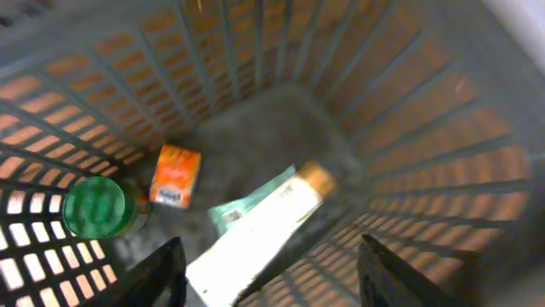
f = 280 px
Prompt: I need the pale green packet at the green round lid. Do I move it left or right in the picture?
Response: left

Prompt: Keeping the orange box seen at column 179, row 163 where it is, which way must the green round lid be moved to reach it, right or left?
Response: right

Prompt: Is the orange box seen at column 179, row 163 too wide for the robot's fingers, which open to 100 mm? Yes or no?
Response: no

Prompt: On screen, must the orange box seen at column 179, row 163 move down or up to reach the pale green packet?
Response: down

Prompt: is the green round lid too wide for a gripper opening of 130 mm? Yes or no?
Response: no

